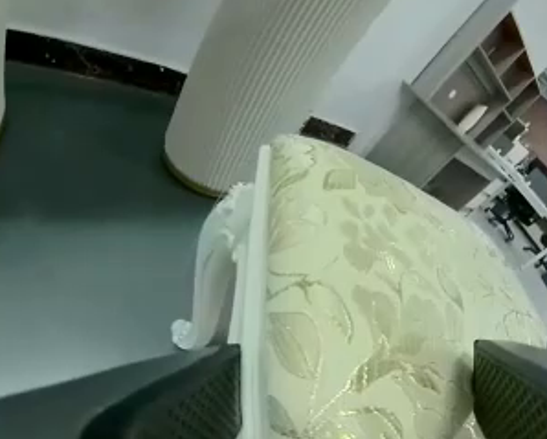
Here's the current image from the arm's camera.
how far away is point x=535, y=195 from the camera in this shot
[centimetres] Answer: Roughly 242.7 cm.
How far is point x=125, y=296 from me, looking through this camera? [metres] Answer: Roughly 0.487 m.
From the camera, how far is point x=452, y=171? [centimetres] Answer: Roughly 146.5 cm.
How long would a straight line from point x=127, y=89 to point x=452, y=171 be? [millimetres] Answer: Roughly 1702 mm.
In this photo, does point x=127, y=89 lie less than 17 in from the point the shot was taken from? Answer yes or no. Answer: No.
